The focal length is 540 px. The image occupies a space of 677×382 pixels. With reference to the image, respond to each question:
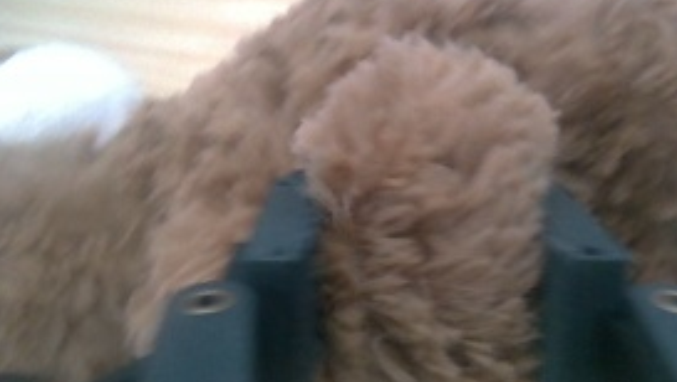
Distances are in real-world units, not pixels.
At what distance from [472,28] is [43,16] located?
46.9 cm

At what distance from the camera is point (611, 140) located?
0.315 ft

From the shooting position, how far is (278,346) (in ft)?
0.24

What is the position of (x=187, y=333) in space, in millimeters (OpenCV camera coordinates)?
(-17, 16, 63)

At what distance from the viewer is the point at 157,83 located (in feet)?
1.13

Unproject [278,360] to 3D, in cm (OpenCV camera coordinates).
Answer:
(-0.8, 2.3, 7.4)

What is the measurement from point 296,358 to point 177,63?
31.9 centimetres

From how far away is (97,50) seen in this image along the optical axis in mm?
395

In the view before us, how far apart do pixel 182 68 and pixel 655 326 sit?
334 millimetres

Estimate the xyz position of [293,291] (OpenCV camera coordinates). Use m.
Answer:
(-0.006, 0.014, 0.074)

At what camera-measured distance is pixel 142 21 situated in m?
0.41

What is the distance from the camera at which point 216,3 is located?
0.40 meters

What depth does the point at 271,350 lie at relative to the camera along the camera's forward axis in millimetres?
74

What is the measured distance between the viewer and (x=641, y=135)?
95 millimetres

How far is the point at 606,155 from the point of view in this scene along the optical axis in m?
0.10
